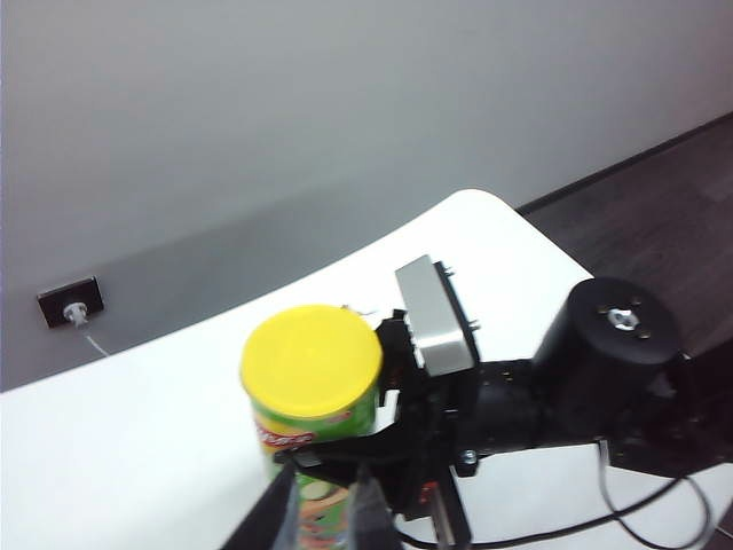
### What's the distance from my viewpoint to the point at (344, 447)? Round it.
about 11 in

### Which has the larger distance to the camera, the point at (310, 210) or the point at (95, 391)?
the point at (310, 210)

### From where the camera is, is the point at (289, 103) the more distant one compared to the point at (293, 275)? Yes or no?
no

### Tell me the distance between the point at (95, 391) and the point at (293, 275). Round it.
about 30 in

